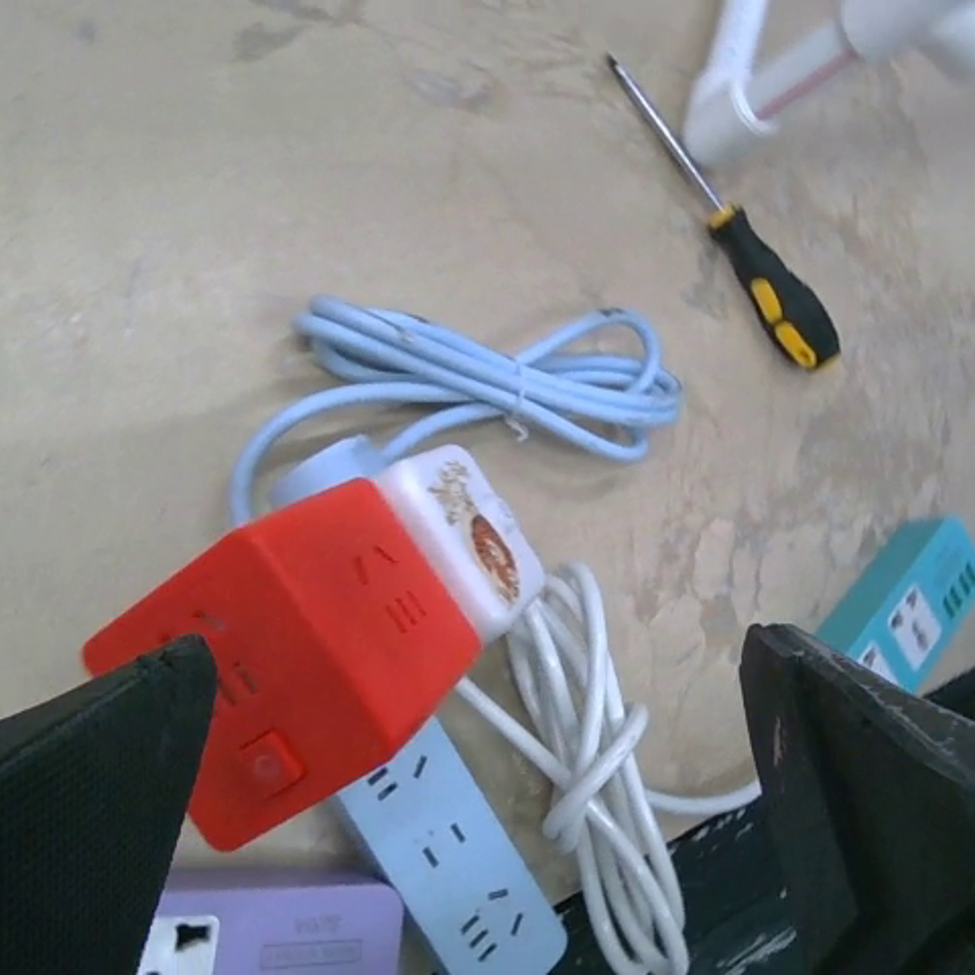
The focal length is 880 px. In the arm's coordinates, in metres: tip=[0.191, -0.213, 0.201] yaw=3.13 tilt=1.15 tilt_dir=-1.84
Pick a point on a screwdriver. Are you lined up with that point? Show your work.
Screwdriver: at (785, 299)
Spot straight below the gripper: (382, 653)
Offset right in the picture ~ 0.258 m
Offset up in the picture ~ 0.200 m
Picture right, in the arm's axes = (cos(yaw), sin(yaw)) = (cos(3.13), sin(3.13)) = (-1.000, 0.012)
Picture up, in the arm's axes = (-sin(yaw), cos(yaw)) = (-0.012, -1.000)
Move = offset right * picture right + offset up * picture up = 0.258 * (-1.000, 0.012) + 0.200 * (-0.012, -1.000) = (-0.260, -0.197) m
Goal = tip + move = (0.191, -0.213) + (-0.260, -0.197) = (-0.069, -0.410) m
Distance to move = sqrt((-0.260)**2 + (-0.197)**2) = 0.326 m
Lined up (within 0.02 m)? 0.326 >= 0.02, so no
